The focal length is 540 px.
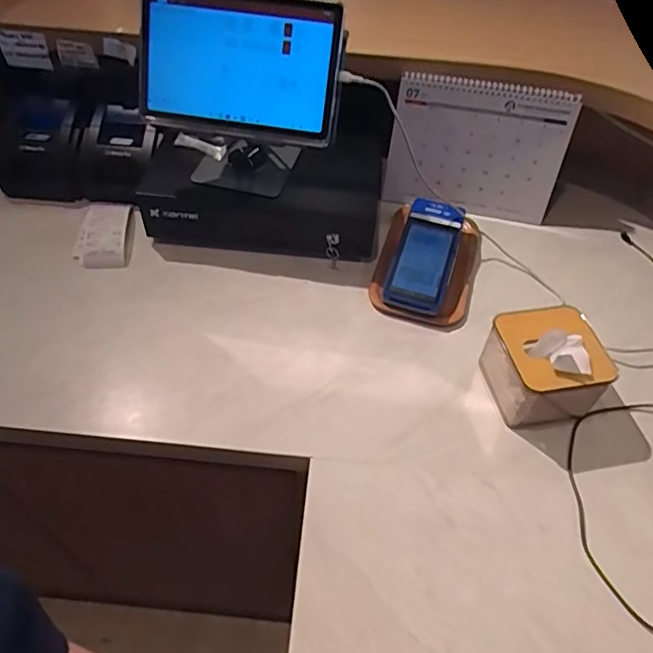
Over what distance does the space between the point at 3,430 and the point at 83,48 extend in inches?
22.00

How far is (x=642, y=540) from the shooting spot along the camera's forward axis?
573mm

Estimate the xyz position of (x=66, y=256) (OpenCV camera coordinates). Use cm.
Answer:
(-37.9, -10.2, 79.5)

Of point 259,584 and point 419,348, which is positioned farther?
point 259,584

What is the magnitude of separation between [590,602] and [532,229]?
559 millimetres

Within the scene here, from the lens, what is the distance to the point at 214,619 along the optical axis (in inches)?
50.23

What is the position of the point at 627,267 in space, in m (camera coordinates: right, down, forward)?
(0.454, -0.089, 0.823)

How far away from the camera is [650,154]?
0.898 m

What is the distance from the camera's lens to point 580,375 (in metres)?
0.592

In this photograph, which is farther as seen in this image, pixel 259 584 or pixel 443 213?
pixel 259 584

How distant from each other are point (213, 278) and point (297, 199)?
16.9 cm

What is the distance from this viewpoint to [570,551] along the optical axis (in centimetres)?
56.2

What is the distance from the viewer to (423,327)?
2.412ft

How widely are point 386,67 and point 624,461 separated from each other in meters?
0.612

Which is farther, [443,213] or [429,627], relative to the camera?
[443,213]

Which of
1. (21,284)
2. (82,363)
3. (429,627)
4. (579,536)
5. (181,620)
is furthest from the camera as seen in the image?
(181,620)

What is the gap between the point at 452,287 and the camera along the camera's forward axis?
754 millimetres

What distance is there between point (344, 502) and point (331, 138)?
442 millimetres

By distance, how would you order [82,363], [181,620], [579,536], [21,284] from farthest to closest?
[181,620], [21,284], [82,363], [579,536]

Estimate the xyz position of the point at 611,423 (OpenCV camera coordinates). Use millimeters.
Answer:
(343, 117, 657)

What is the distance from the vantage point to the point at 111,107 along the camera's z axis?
2.835 feet

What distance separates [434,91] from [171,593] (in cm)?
116.8

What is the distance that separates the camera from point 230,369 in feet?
2.242
